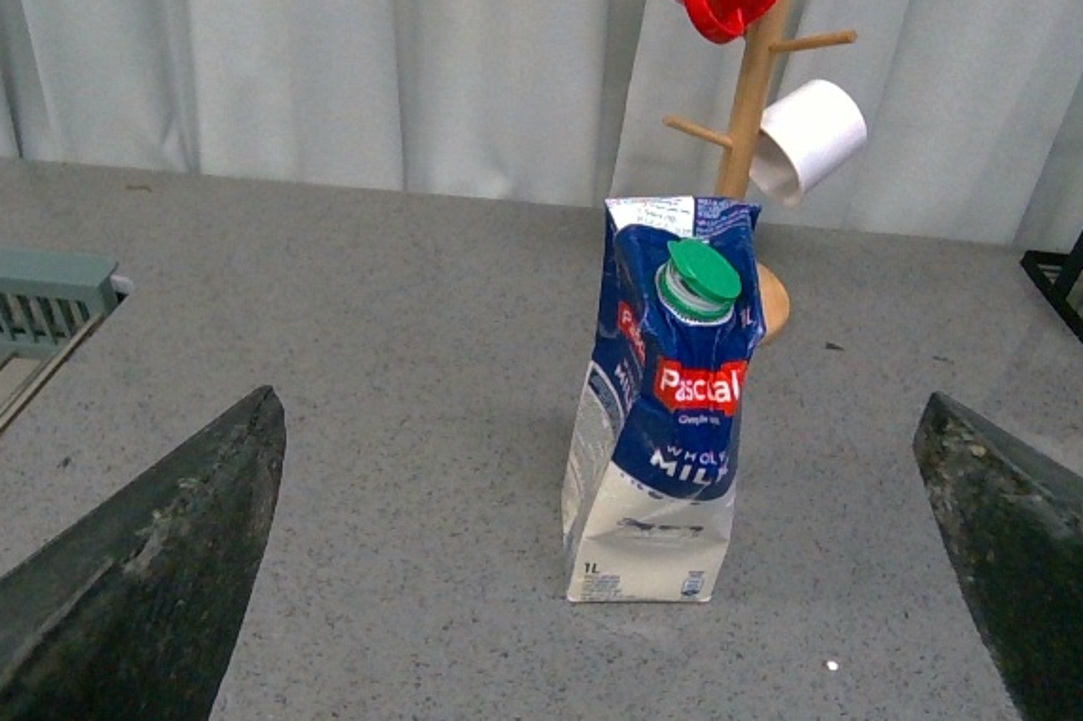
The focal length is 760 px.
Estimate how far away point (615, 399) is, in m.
0.351
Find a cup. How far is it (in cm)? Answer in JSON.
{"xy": [814, 128], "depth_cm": 52.2}
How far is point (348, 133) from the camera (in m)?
0.704
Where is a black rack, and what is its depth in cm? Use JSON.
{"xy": [1053, 274], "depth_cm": 66.6}
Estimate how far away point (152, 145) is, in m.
0.727
